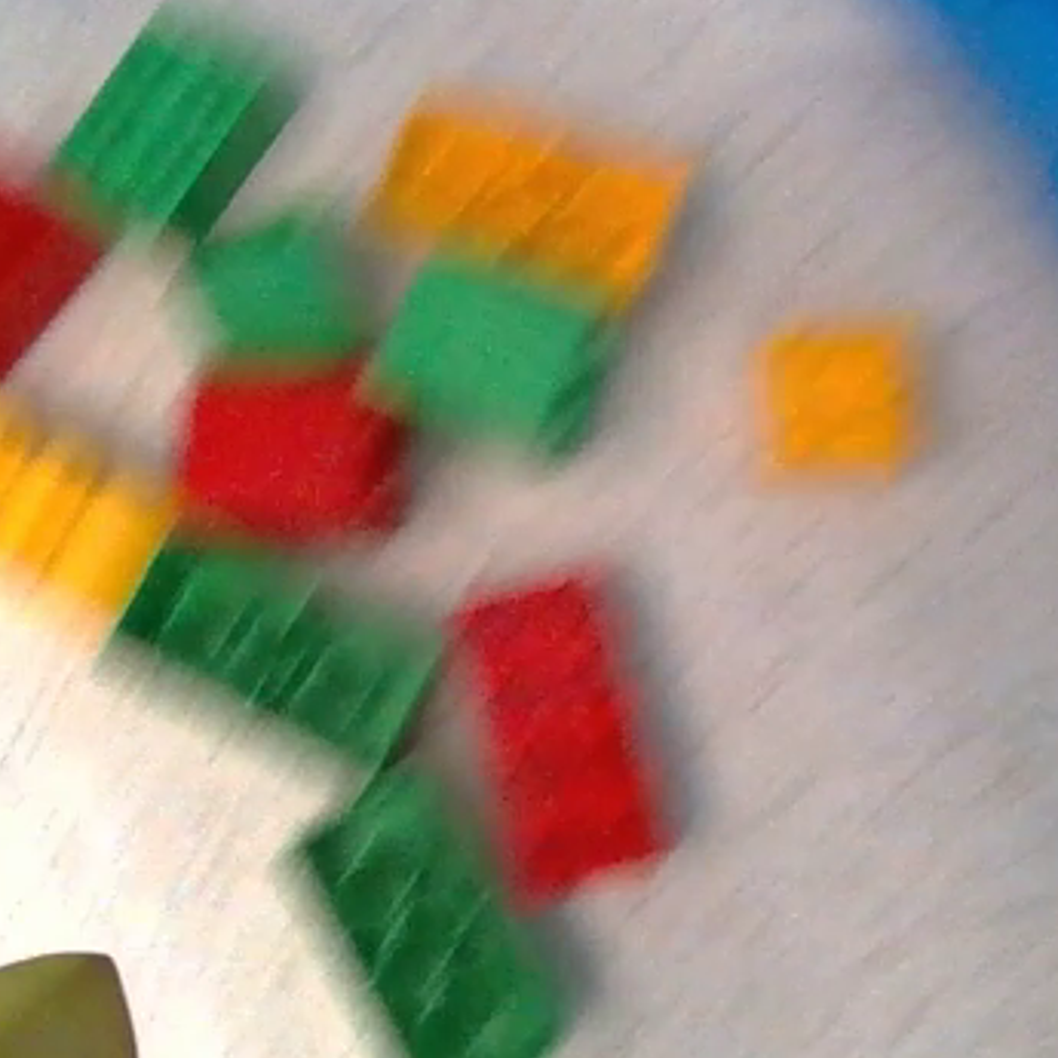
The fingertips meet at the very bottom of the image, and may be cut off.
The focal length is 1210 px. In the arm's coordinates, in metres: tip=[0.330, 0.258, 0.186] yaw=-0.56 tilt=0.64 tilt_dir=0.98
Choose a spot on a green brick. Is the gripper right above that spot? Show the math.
Green brick: at (461, 985)
Going straight down, the gripper lands at: (594, 876)
Offset right in the image ≈ -0.027 m
Offset up in the image ≈ -0.021 m
Image right, in the arm's axes = (cos(yaw), sin(yaw)) = (cos(-0.56), sin(-0.56)) = (0.847, -0.531)
Image up, in the arm's axes = (-sin(yaw), cos(yaw)) = (0.531, 0.847)
Move = offset right · image right + offset up · image up = -0.027 · (0.847, -0.531) + (-0.021) · (0.531, 0.847) = (-0.034, -0.003) m
New position = tip + move = (0.330, 0.258) + (-0.034, -0.003) = (0.296, 0.255) m
Length of the move = √((-0.034)² + (-0.003)²) = 0.034 m
Lined up (within 0.02 m)? 0.034 ≥ 0.02, so no
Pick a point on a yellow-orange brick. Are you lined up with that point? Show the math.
Yellow-orange brick: at (489, 179)
Going straight down, the gripper lands at: (594, 876)
Offset right in the image ≈ -0.021 m
Offset up in the image ≈ 0.151 m
Image right, in the arm's axes = (cos(yaw), sin(yaw)) = (cos(-0.56), sin(-0.56)) = (0.847, -0.531)
Image up, in the arm's axes = (-sin(yaw), cos(yaw)) = (0.531, 0.847)
Move = offset right · image right + offset up · image up = -0.021 · (0.847, -0.531) + 0.151 · (0.531, 0.847) = (0.062, 0.139) m
New position = tip + move = (0.330, 0.258) + (0.062, 0.139) = (0.392, 0.397) m
Length of the move = √(0.062² + 0.139²) = 0.152 m
Lined up (within 0.02 m)? 0.152 ≥ 0.02, so no
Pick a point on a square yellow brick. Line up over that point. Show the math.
Square yellow brick: at (844, 378)
Going straight down, the gripper lands at: (594, 876)
Offset right in the image ≈ 0.055 m
Offset up in the image ≈ 0.104 m
Image right, in the arm's axes = (cos(yaw), sin(yaw)) = (cos(-0.56), sin(-0.56)) = (0.847, -0.531)
Image up, in the arm's axes = (-sin(yaw), cos(yaw)) = (0.531, 0.847)
Move = offset right · image right + offset up · image up = 0.055 · (0.847, -0.531) + 0.104 · (0.531, 0.847) = (0.102, 0.059) m
New position = tip + move = (0.330, 0.258) + (0.102, 0.059) = (0.432, 0.317) m
Length of the move = √(0.102² + 0.059²) = 0.118 m
Lined up before moving (within 0.02 m)? 0.118 ≥ 0.02, so no
